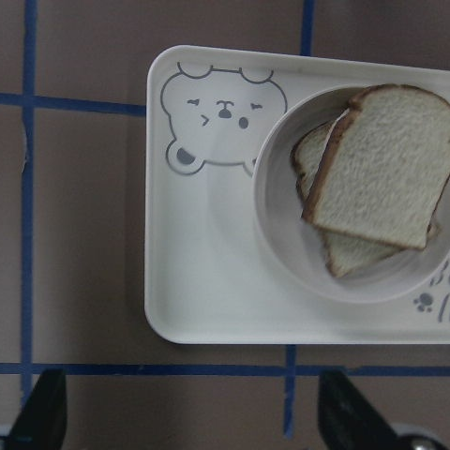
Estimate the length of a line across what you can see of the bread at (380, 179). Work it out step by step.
Physical size ≈ 12.5 cm
Edges: (361, 237), (412, 86)
Size in pixels = √((412 - 361)² + (237 - 86)²) = 159 px
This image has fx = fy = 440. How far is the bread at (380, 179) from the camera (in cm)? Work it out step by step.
Depth = focal length · physical size / size in pixels = 440 · 12.5 / 159 = 34.6 cm
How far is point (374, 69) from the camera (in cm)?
38.6
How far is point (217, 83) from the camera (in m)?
0.365
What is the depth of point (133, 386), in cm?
37.6
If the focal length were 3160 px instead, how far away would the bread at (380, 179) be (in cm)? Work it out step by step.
Depth = focal length · physical size / size in pixels = 3160 · 12.5 / 159 = 248.4 cm
